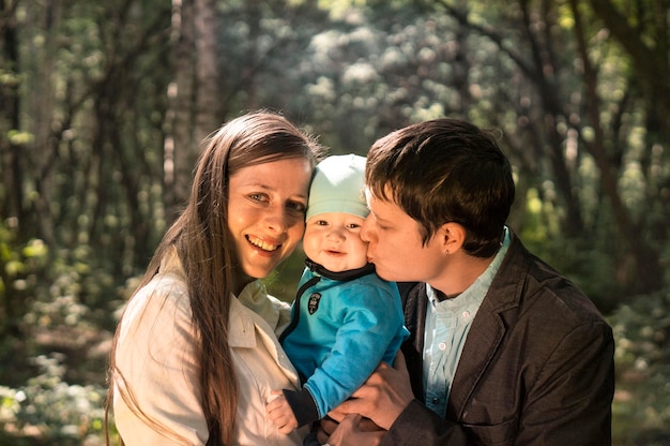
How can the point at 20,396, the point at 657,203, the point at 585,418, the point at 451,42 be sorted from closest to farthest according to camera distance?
the point at 585,418 < the point at 20,396 < the point at 657,203 < the point at 451,42

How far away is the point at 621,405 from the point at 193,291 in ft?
25.8

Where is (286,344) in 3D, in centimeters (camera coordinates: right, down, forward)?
(-19, 49, 331)

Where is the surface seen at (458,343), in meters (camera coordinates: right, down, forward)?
(0.46, 0.45, 3.08)

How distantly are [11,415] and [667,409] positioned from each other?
20.2 feet

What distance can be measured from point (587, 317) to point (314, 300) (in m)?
1.05

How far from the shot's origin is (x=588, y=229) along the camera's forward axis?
1583cm

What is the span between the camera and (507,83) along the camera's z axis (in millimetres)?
18594

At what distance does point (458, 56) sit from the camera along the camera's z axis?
583 inches

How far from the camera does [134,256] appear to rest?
52.5 feet

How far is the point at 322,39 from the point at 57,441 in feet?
35.3

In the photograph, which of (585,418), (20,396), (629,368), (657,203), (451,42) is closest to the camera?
(585,418)

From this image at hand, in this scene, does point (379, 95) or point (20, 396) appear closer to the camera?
point (20, 396)

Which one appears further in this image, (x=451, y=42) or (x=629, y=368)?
(x=451, y=42)

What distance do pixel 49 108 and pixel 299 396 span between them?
9.73m

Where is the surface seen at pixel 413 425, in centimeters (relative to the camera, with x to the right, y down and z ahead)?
(28, 71, 290)

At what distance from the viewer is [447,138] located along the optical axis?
117 inches

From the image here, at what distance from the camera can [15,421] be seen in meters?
7.11

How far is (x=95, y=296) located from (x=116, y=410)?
10.2 m

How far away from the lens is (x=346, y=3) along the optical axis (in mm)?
11852

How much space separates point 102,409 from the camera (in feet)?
25.5

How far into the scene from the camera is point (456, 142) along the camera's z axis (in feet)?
9.71

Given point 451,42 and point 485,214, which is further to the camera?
point 451,42
